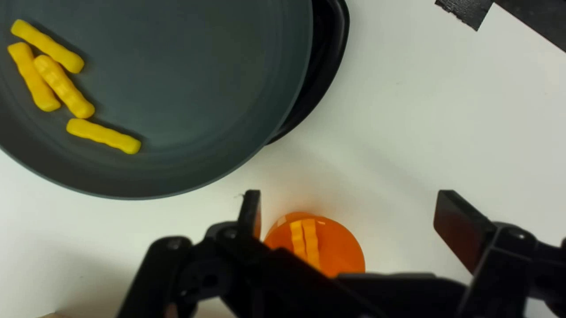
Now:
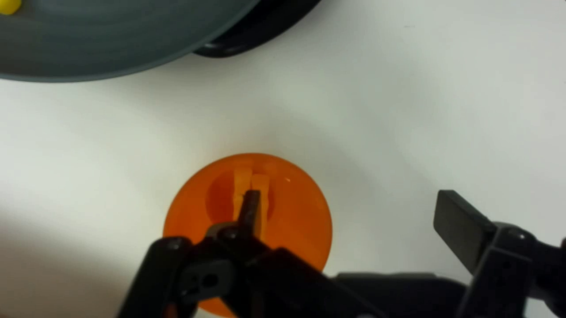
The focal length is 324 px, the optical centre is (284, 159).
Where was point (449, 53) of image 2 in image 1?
[437, 95]
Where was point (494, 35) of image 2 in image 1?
[472, 72]
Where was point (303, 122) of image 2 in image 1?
[332, 171]
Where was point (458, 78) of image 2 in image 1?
[449, 112]
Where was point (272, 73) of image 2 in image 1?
[303, 141]
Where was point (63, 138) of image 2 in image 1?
[173, 216]
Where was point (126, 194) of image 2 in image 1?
hidden
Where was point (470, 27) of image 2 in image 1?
[450, 71]
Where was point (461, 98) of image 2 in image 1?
[455, 127]
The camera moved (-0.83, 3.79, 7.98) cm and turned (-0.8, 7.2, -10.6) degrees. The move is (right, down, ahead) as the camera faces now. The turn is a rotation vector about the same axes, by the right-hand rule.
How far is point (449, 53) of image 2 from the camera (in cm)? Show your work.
Match in image 1: (437, 95)
Lens distortion: small
Without the rotation = (437, 95) rotated by (0.8, -7.2, 10.6) degrees = (399, 118)
Shift in y = 118 - 53 = 65 px
Pixels from centre = 118 - 159 = -41 px
Depth = (focal length × move down - pixels from centre × move ahead) / shift = (324 × 3.79 - (-41) × 7.98) / 65 = (1227.96 - (-327.18)) / 65 = 1555.14 / 65 = 23.9 cm
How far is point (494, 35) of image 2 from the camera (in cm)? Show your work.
Match in image 1: (472, 72)
Lens distortion: small
Without the rotation = (472, 72) rotated by (0.8, -7.2, 10.6) degrees = (434, 103)
Shift in y = 103 - 35 = 68 px
Pixels from centre = 103 - 159 = -56 px
Depth = (focal length × move down - pixels from centre × move ahead) / shift = (324 × 3.79 - (-56) × 7.98) / 68 = (1227.96 - (-446.88)) / 68 = 1674.84 / 68 = 24.6 cm
